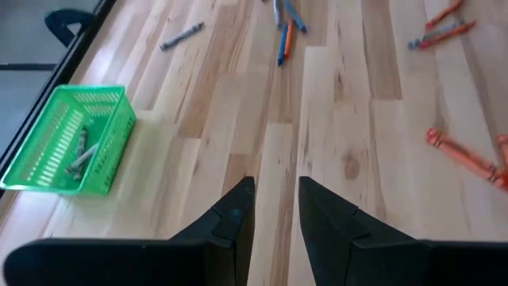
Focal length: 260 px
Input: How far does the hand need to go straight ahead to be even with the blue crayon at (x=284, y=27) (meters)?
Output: 0.374 meters
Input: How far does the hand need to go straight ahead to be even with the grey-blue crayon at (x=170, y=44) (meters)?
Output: 0.389 meters
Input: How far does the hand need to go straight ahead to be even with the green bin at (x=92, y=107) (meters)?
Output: 0.286 meters
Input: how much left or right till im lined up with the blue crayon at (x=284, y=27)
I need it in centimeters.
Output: 3.7 centimeters right
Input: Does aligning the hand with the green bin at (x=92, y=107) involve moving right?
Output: no
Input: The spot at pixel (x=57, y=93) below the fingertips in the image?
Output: no
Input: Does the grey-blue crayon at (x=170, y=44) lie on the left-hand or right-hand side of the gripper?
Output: left
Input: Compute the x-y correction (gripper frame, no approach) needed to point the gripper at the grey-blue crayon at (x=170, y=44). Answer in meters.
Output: 0.162 meters left, 0.069 meters up
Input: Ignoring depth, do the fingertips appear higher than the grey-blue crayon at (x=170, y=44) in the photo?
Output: no
